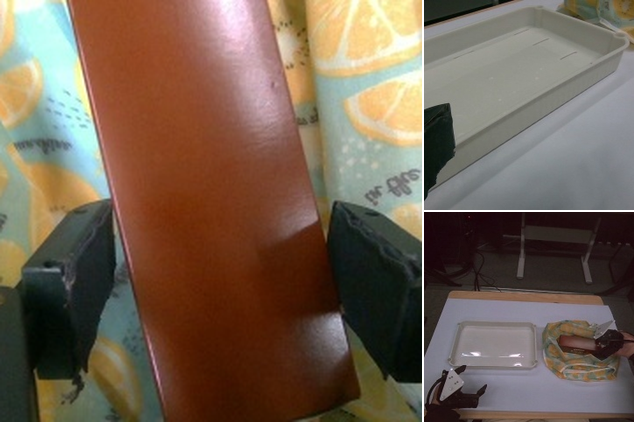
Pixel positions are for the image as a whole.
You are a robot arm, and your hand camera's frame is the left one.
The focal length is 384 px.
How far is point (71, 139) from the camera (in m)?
0.138
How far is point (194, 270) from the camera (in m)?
0.083
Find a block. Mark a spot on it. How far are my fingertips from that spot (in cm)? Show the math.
Where the fingertips would meet: pixel (212, 232), depth ≈ 11.2 cm
Block: pixel (206, 176), depth ≈ 8.3 cm
Forward = object depth - fingertip depth = 8.3 - 11.2 = -2.9 cm
Right of the fingertips ≈ -0.4 cm
Down from the fingertips ≈ -1.4 cm
Straight-line distance = sqrt(forward^2 + right^2 + down^2) = sqrt((-2.9)^2 + (-0.4)^2 + (-1.4)^2) = 3.2 cm
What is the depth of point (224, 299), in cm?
8.3
